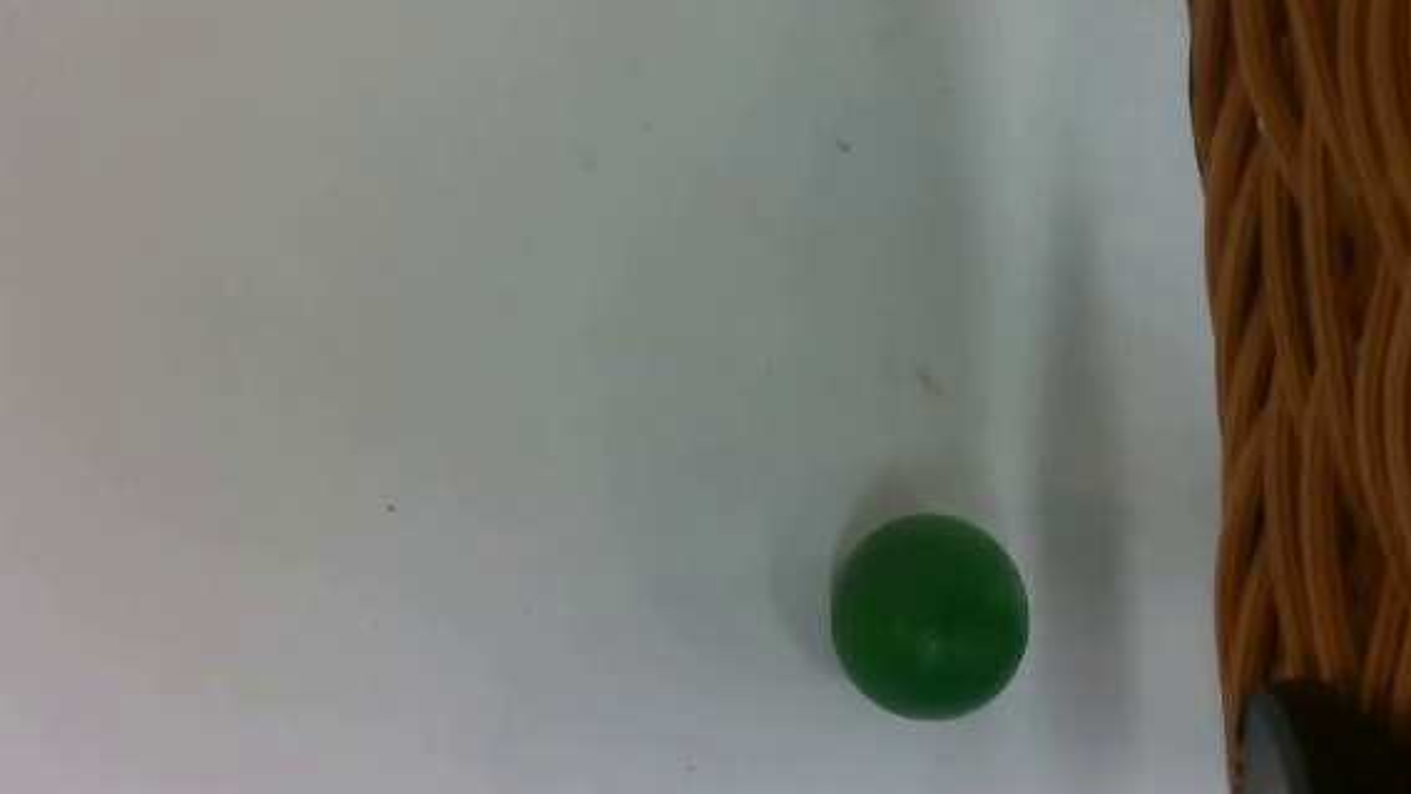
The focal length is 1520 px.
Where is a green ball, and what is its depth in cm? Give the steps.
Position in the image: (926, 611)
Edge pixels: (929, 513), (929, 720)
Apparent span = 720 - 513 = 207 px
Actual span ≈ 4.5 cm
Distance from the camera = focal length × actual span / apparent span = 1520 × 4.5 / 207 = 33.0 cm
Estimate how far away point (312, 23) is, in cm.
31.3
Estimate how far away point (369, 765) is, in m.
0.298
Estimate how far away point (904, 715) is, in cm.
32.8
